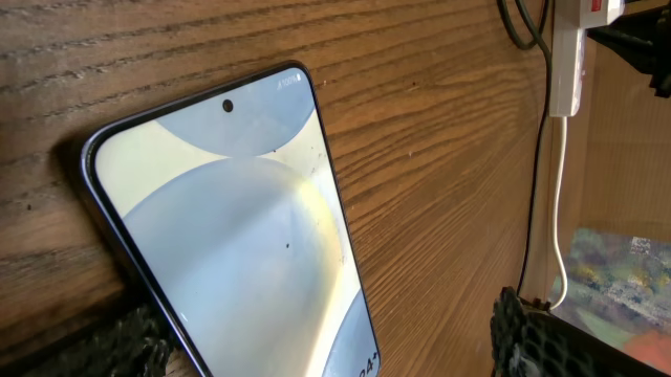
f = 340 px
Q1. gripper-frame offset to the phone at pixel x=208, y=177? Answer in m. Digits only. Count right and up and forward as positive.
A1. -0.036, 0.033, 0.018

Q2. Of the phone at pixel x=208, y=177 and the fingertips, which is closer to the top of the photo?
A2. the phone at pixel x=208, y=177

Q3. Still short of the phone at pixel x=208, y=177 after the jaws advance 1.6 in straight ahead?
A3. no

